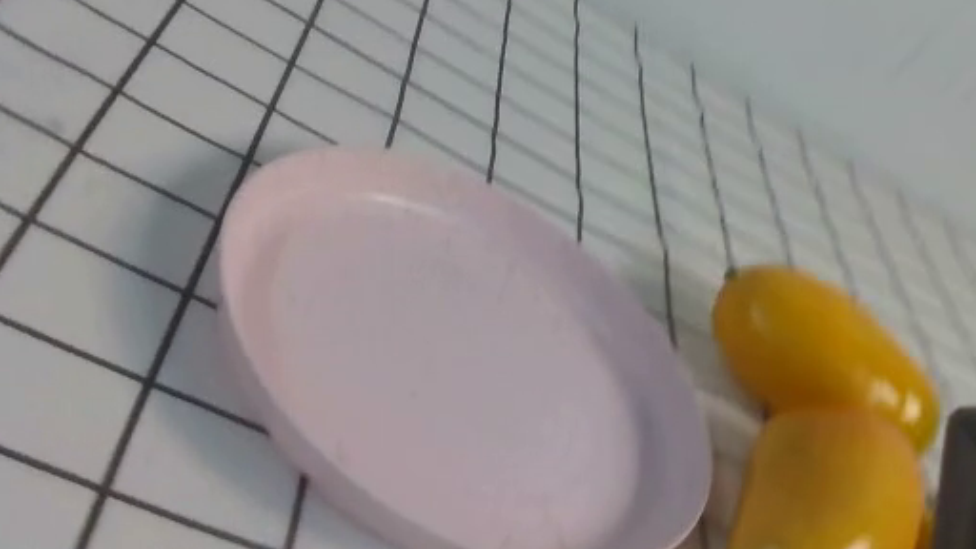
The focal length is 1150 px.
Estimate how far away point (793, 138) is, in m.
0.812
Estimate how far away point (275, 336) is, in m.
0.358
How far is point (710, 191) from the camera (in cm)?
66.2
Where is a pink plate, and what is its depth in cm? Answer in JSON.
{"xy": [471, 387], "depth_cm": 39.7}
